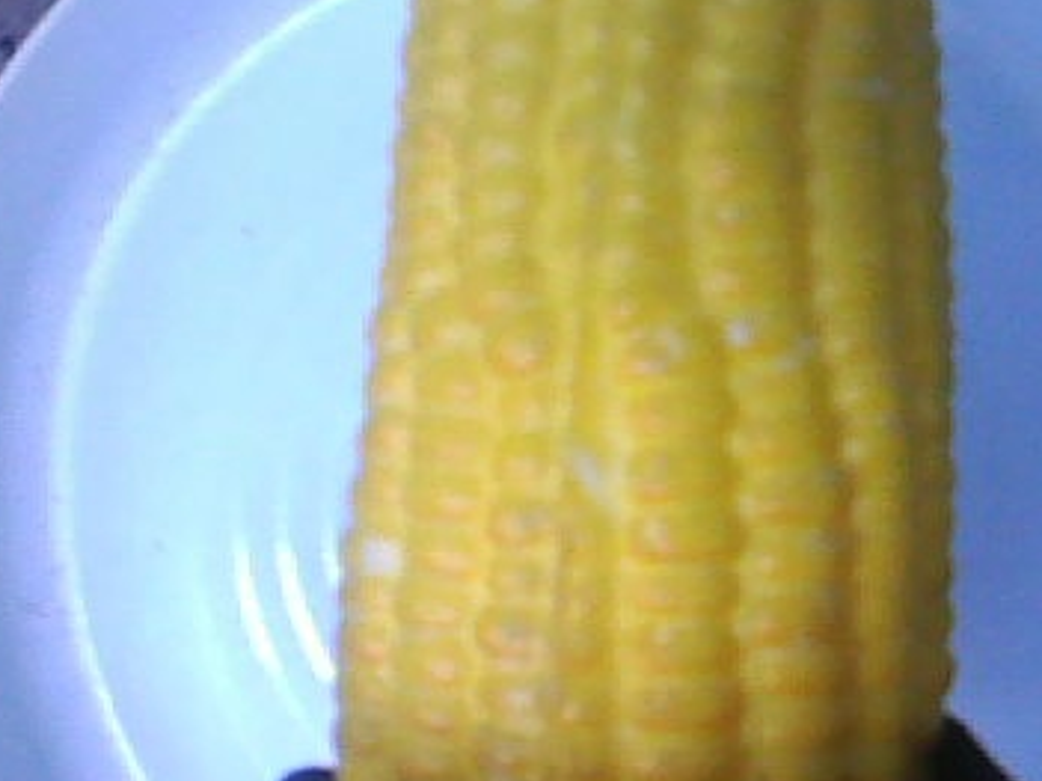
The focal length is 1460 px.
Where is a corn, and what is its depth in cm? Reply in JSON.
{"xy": [642, 681], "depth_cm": 9.2}
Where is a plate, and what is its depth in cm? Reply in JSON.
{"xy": [123, 387], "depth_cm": 20.9}
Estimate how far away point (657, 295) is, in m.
0.095
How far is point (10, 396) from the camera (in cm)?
20.4
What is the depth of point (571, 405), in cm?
9.5
